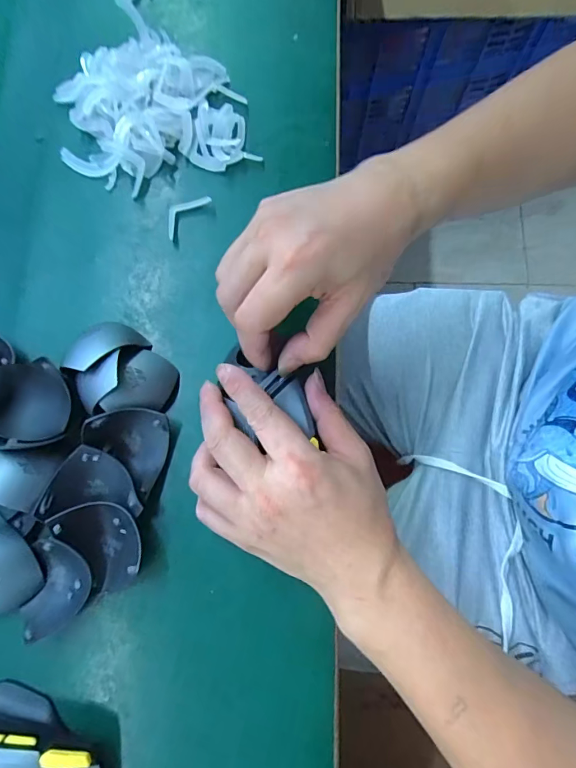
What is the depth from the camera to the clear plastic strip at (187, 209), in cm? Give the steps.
Opposite edges: (209, 196), (169, 240)
Real size across the line of sight ≈ 4.9 cm
Apparent size = √((209 - 169)² + (240 - 196)²) = 59 px
Focal length ≈ 430 px
Depth = focal length × real size / apparent size = 430 × 4.9 / 59 = 35.7 cm
